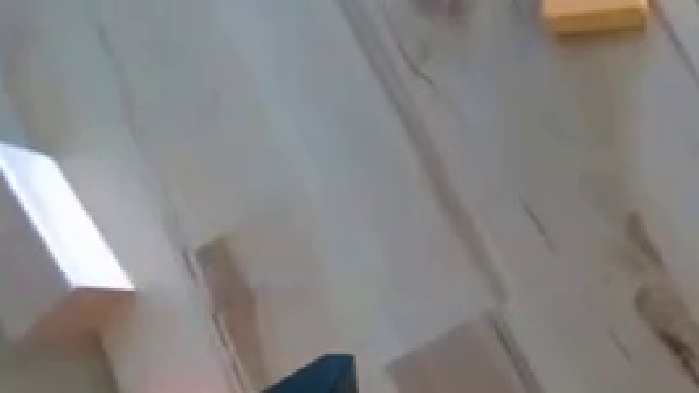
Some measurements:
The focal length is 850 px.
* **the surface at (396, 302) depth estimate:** 25.9 cm
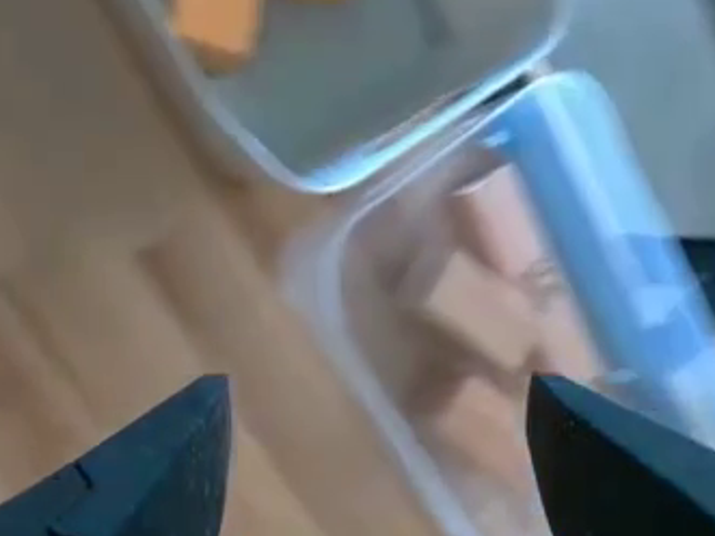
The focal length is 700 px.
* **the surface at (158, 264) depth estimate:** 28.9 cm
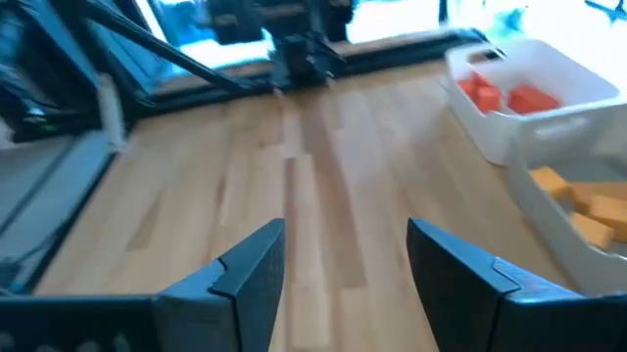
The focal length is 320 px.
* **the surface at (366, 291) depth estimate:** 32.1 cm
